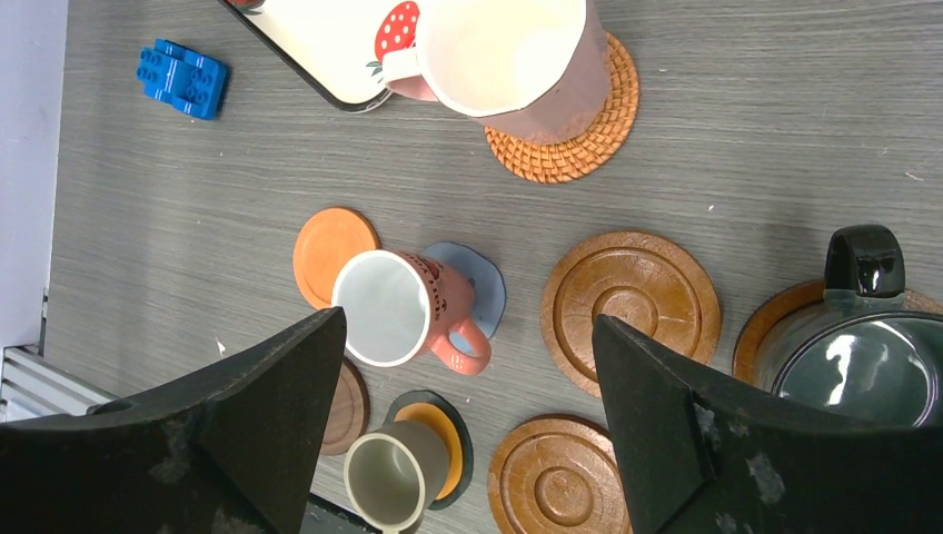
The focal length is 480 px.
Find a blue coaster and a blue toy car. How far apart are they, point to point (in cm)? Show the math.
Blue coaster: at (486, 317), depth ≈ 34.8 cm
Blue toy car: at (181, 75), depth ≈ 44.4 cm
Offset in the image plane ≈ 35.4 cm
Depth offset = 44.4 - 34.8 = 9.6 cm
Total distance = √(offset in the image plane² + depth offset²) = √(35.4² + 9.6²) = 36.7 cm
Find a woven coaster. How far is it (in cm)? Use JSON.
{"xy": [561, 161], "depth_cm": 32.0}
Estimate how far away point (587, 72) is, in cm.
22.4
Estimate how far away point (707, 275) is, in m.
0.288
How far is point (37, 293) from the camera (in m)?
0.656
